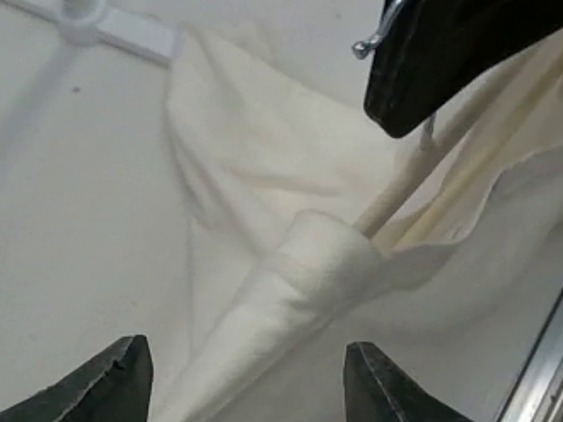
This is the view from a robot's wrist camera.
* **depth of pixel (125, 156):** 24.7 in.
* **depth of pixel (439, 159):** 9.8 in.
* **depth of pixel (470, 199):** 11.3 in.
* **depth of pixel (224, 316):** 8.5 in.
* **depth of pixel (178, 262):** 22.5 in.
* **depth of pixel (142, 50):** 26.4 in.
